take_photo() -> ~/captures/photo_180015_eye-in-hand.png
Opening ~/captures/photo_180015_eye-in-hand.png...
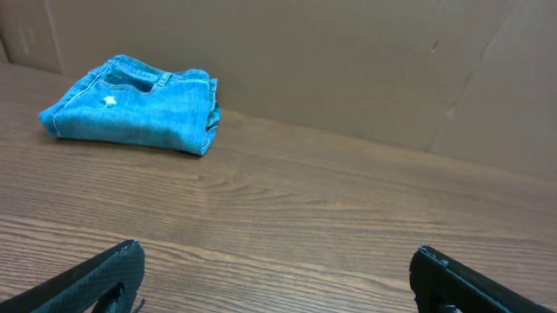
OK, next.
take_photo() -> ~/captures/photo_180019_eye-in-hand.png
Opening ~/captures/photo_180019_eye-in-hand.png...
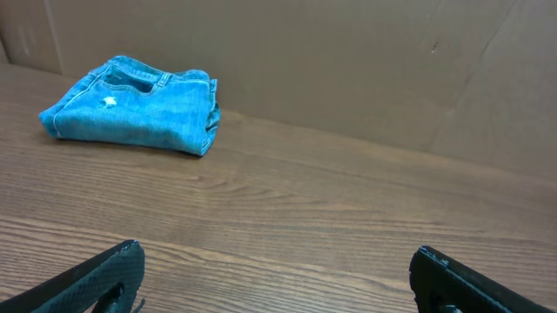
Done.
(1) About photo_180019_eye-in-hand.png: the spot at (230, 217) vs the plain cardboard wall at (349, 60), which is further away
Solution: the plain cardboard wall at (349, 60)
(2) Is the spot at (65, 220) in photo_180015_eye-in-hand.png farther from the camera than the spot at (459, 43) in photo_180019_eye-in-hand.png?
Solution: no
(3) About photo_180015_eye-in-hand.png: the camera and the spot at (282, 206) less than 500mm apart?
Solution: yes
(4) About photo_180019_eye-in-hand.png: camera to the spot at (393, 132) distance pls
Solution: approximately 626mm
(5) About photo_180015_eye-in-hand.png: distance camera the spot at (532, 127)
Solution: approximately 610mm
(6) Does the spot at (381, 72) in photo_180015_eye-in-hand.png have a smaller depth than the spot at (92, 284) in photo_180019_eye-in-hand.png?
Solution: no
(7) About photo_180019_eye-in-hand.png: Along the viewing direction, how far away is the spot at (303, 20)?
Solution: approximately 509mm
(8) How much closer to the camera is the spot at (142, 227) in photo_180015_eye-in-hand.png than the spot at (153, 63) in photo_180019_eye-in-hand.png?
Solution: 260mm
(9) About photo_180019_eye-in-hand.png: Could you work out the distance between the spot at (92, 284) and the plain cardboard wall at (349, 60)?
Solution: approximately 554mm
